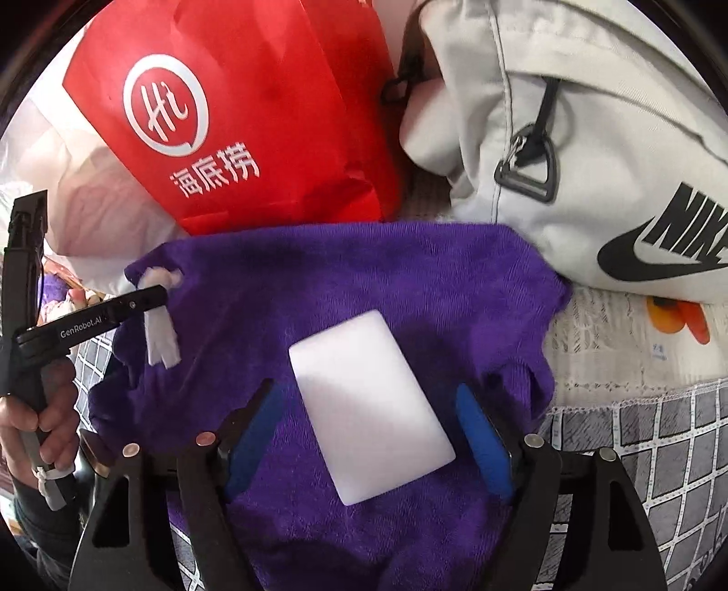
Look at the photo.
**Question:** how much farther is pixel (297,185) compared to the pale grey waist bag near (569,137)
Give it in centimetres.
**Answer:** 7.5

**Question:** If I'm looking through this camera, how far away is pixel (489,443), in centimetres?
**Answer:** 7.6

**Question:** What's nearer the camera in this picture, pixel (391,135) or the white sponge near (369,400)?
**Answer:** white sponge near (369,400)

